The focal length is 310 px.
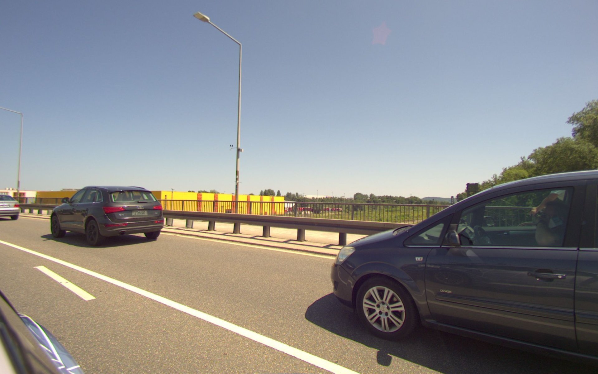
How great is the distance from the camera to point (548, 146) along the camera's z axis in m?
70.8

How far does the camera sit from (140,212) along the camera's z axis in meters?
8.17

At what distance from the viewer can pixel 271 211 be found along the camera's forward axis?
1279 centimetres

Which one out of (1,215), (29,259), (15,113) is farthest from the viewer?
(15,113)

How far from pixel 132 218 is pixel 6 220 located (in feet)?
49.7

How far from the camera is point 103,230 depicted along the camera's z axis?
8144mm

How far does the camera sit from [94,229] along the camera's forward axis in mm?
8334

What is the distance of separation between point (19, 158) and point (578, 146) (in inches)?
3481

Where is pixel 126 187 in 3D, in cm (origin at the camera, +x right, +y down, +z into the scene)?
(-483, 4, 892)

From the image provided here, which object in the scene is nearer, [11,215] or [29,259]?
[29,259]

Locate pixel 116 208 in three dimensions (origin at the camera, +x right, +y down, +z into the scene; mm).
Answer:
(-4478, 539, 7843)

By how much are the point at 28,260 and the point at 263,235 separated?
553 centimetres

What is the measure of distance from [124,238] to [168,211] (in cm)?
129

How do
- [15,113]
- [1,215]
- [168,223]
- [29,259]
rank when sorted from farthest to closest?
[15,113] → [1,215] → [168,223] → [29,259]

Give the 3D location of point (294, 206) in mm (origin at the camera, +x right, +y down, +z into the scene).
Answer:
(3, 781, 12054)

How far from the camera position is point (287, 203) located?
12.4 meters

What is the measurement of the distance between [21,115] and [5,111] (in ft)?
3.67

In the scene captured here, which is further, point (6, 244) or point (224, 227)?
point (224, 227)

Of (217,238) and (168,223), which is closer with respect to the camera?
(168,223)

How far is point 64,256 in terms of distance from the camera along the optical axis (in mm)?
7233

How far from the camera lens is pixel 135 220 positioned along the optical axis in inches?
318

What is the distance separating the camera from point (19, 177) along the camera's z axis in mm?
28100

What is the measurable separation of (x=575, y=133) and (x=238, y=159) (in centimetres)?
9054
